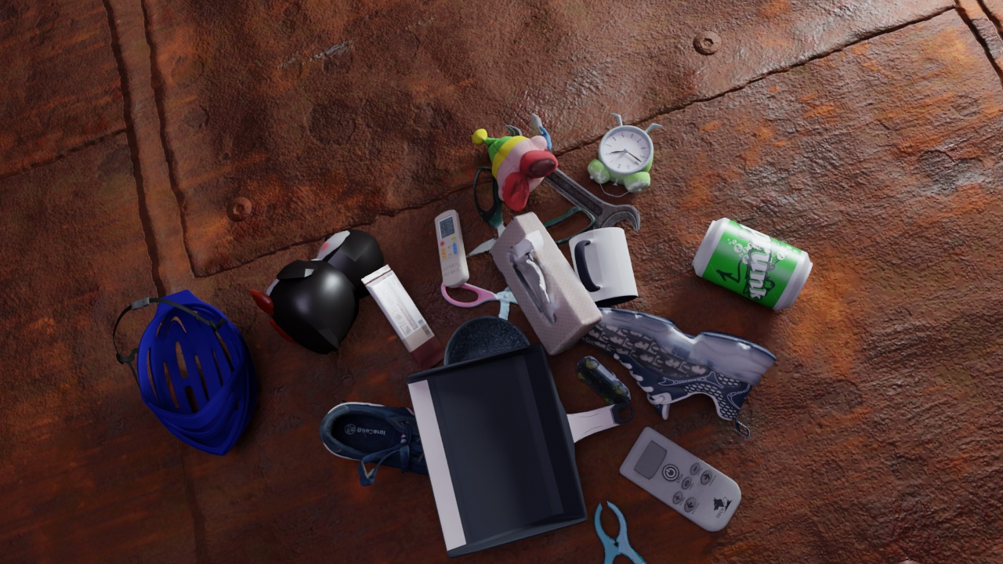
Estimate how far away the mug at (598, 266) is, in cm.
99.3
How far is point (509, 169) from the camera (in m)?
1.01
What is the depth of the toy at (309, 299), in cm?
103.5
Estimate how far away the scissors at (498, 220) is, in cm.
107.1
